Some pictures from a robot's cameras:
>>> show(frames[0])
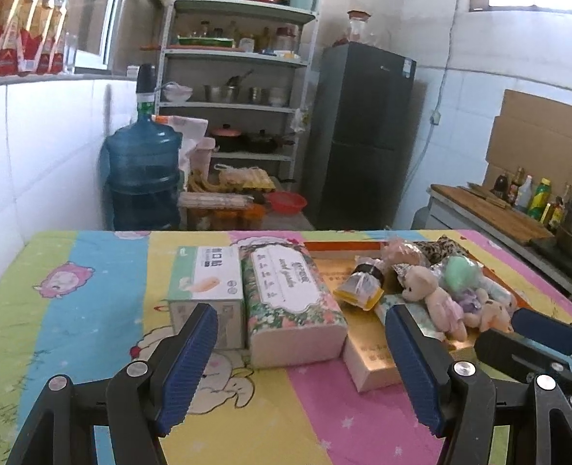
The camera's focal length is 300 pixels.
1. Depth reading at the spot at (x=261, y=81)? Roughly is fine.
2.1 meters
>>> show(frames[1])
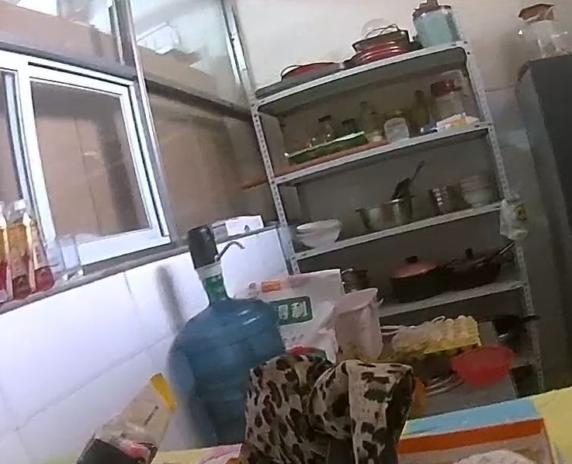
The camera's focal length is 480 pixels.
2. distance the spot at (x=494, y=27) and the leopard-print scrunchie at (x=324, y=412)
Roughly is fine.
2.5 meters
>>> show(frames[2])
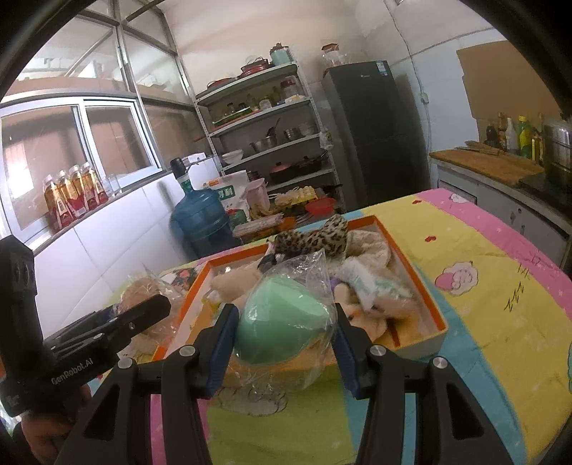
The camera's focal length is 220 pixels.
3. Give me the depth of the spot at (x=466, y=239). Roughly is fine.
0.2 meters
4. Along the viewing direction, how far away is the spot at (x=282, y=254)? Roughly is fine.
0.3 meters
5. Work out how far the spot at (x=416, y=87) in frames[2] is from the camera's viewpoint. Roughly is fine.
1.2 meters
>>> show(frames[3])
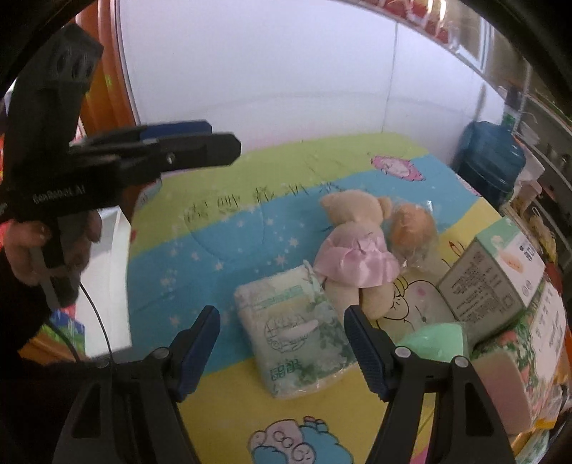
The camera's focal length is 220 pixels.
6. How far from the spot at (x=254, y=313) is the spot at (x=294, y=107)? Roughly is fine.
0.3 meters
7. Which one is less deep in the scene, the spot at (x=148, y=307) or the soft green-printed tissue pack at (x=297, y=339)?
The soft green-printed tissue pack at (x=297, y=339)
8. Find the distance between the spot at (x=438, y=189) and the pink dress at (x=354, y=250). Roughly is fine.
0.2 meters
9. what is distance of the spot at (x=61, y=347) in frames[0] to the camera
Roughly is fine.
0.2 meters
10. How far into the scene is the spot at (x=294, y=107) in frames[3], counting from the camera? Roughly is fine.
0.3 meters
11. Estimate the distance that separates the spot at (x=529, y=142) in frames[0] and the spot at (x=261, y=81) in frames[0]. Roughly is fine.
1.9 meters
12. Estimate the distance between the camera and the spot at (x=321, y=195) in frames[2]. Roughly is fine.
1.5 meters
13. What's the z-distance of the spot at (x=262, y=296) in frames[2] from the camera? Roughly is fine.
0.1 meters
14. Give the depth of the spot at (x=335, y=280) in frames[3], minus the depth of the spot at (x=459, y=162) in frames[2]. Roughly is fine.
-0.5 meters
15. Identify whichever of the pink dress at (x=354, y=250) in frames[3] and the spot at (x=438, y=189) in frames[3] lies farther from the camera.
The spot at (x=438, y=189) in frames[3]
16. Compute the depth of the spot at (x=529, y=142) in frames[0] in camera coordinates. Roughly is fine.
1.2 meters
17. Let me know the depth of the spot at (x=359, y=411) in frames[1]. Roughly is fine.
0.1 meters
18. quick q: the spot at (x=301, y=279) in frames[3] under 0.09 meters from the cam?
Nope
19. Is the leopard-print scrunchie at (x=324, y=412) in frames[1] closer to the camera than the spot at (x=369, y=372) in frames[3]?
Nope
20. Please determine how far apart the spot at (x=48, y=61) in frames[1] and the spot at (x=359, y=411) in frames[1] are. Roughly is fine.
1.3 meters
